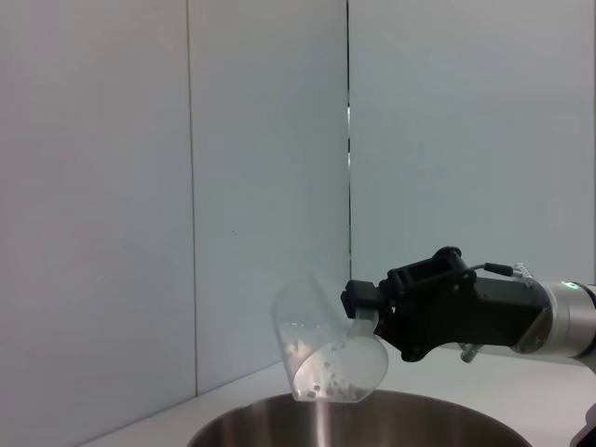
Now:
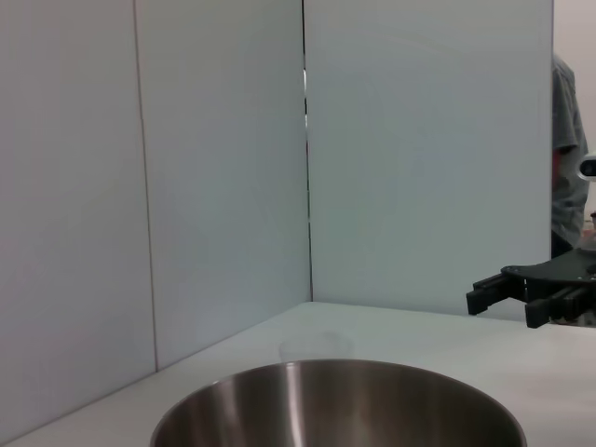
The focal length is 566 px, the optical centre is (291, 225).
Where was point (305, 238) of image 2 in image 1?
[345, 272]
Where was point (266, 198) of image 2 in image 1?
[307, 232]
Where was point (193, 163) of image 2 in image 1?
[237, 197]
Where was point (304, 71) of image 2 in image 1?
[348, 108]
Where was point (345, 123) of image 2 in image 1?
[385, 160]
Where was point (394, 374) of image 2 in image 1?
[419, 405]
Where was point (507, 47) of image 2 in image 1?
[547, 89]
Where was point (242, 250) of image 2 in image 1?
[282, 281]
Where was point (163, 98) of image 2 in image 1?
[211, 136]
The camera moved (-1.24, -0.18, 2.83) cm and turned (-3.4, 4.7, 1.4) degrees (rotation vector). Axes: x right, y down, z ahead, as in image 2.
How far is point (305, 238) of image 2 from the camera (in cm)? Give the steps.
Match in image 1: (345, 272)
Lens distortion: small
With the camera's turn undone = (345, 272) rotated by (3.4, -4.7, -1.4) degrees = (299, 237)
Parallax in x = 299 - 305 = -6 px, too small to triangulate
Depth: about 104.0 cm
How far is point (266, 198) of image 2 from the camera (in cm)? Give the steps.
Match in image 1: (307, 232)
Lens distortion: small
With the camera's turn undone = (307, 232) rotated by (3.4, -4.7, -1.4) degrees = (260, 199)
Parallax in x = 260 - 266 = -6 px, too small to triangulate
Depth: about 92.1 cm
